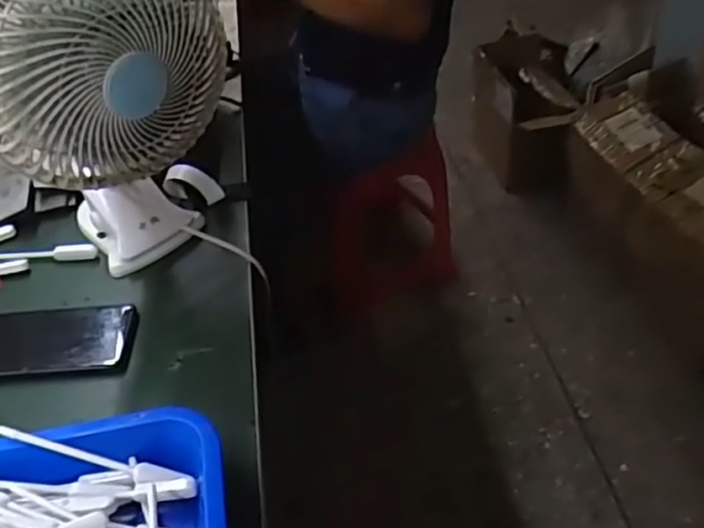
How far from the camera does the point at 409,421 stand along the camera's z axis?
1345 mm

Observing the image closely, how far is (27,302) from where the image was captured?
644 millimetres

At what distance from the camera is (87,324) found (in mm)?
623

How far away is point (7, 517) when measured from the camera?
17.50 inches

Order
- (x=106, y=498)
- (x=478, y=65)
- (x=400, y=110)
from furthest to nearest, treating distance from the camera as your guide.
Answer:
(x=478, y=65)
(x=400, y=110)
(x=106, y=498)

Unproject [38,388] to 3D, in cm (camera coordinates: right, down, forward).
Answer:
(-27.2, 10.8, 57.1)

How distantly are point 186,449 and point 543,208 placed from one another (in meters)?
1.342

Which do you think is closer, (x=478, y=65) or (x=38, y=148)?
(x=38, y=148)

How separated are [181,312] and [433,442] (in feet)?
2.725

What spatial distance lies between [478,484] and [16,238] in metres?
0.947

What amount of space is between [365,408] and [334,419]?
91mm

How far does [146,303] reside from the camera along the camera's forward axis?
24.68 inches

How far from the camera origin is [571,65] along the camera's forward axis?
203.9cm

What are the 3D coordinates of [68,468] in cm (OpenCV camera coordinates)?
(-20.7, 15.0, 48.1)

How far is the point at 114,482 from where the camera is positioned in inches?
18.56

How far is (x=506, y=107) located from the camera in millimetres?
1663

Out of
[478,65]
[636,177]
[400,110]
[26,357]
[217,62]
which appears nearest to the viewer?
[217,62]

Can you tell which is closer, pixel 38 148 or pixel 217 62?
pixel 38 148

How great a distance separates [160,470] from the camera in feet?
1.551

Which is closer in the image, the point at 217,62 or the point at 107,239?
the point at 217,62

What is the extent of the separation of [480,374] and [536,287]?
13.75 inches

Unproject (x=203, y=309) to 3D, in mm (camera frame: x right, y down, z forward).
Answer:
(-139, 43, 616)

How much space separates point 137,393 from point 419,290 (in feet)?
3.052
